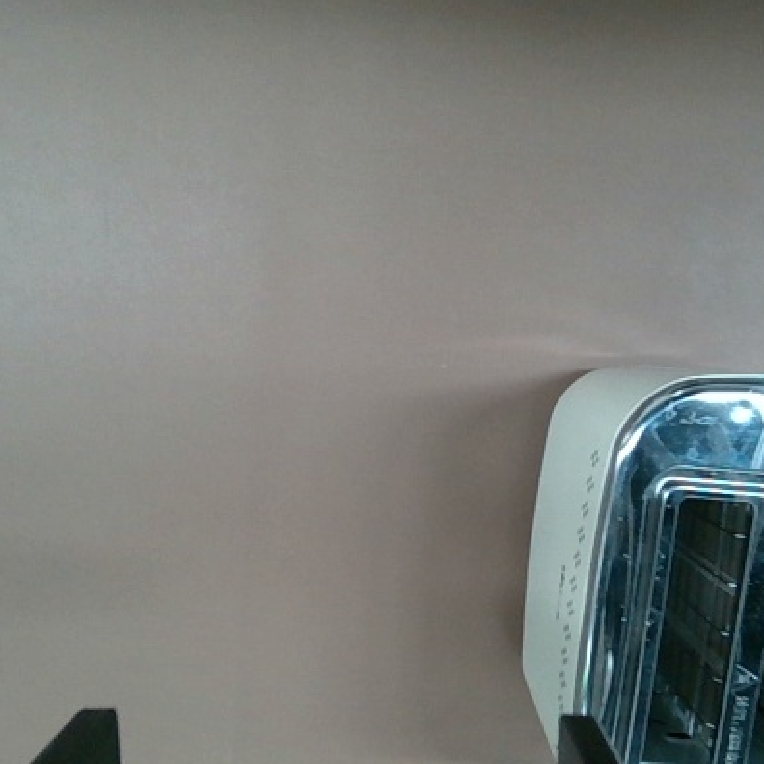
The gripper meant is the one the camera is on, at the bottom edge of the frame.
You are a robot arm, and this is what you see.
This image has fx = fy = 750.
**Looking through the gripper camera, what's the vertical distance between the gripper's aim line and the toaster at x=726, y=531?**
Up 0.003 m.

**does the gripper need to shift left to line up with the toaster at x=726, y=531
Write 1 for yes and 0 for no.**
0

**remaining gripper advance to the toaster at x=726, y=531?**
~0.189 m.

